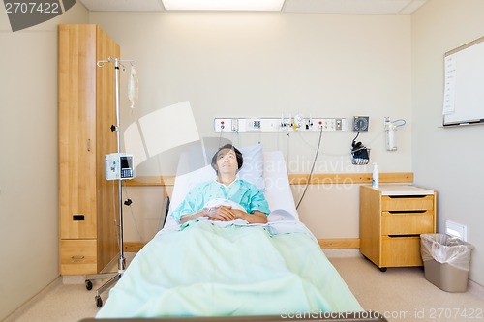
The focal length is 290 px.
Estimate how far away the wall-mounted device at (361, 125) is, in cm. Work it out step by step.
Opposite edges: (352, 123), (369, 123)
Real size ≈ 15.2 cm
Size in the image = 369 - 352 = 17 px
Depth = focal length · real size / size in the image = 290 · 15.2 / 17 = 259.3 cm
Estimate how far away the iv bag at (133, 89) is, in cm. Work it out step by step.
Opposite edges: (132, 65), (132, 108)
Real size ≈ 33.1 cm
Size in the image = 108 - 65 = 43 px
Depth = focal length · real size / size in the image = 290 · 33.1 / 43 = 223.2 cm
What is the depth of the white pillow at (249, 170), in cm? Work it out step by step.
Opposite edges: (259, 143), (262, 191)
Real size ≈ 37.9 cm
Size in the image = √((262 - 259)² + (191 - 143)²) = 48 px
Depth = focal length · real size / size in the image = 290 · 37.9 / 48 = 229.0 cm
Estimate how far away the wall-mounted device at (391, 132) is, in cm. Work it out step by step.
Opposite edges: (388, 117), (391, 151)
Real size ≈ 31.9 cm
Size in the image = √((391 - 388)² + (151 - 117)²) = 34 px
Depth = focal length · real size / size in the image = 290 · 31.9 / 34 = 272.1 cm
